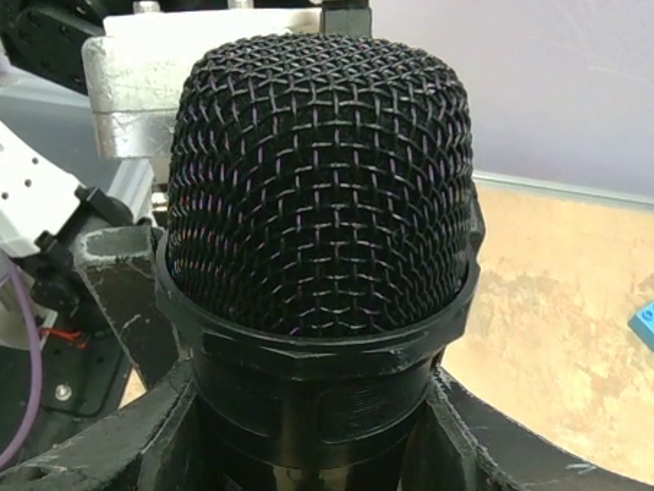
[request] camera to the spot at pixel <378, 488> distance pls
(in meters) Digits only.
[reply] 0.107
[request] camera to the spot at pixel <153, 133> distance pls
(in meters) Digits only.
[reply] 0.129
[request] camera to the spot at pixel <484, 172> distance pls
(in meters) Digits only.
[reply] 0.744
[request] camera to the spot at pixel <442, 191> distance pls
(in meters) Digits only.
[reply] 0.081
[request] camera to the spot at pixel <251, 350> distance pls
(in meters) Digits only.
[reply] 0.081
